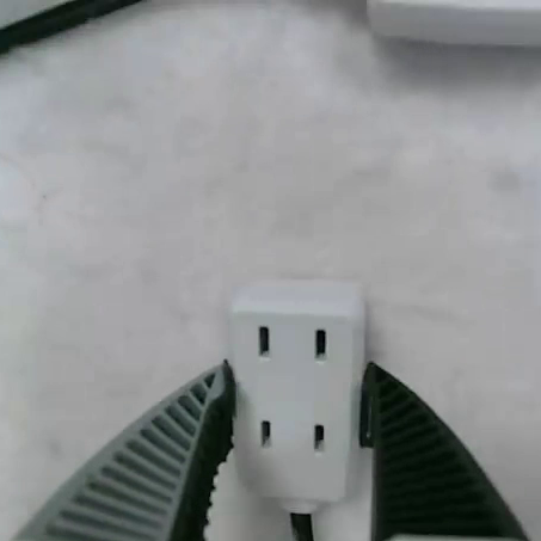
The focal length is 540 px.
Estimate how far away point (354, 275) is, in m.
0.127
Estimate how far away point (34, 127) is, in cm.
12.6
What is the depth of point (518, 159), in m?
0.116
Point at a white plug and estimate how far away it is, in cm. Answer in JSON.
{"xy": [297, 351], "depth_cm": 12.1}
